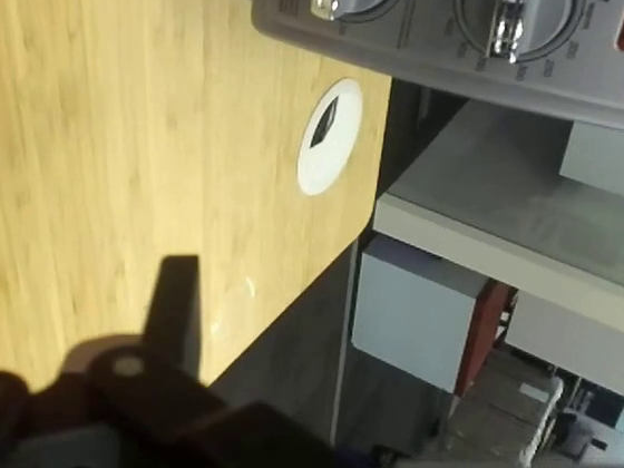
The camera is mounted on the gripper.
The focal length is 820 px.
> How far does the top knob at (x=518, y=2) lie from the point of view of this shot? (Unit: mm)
roughly 264 millimeters
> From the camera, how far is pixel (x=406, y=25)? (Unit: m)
roughly 0.299 meters
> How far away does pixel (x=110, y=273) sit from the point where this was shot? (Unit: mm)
roughly 446 millimeters
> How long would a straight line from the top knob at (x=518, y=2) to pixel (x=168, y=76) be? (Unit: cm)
roughly 20.8 centimeters
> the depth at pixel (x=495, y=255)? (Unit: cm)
roughly 294.4 centimeters
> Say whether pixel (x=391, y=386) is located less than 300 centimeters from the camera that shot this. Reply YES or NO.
NO
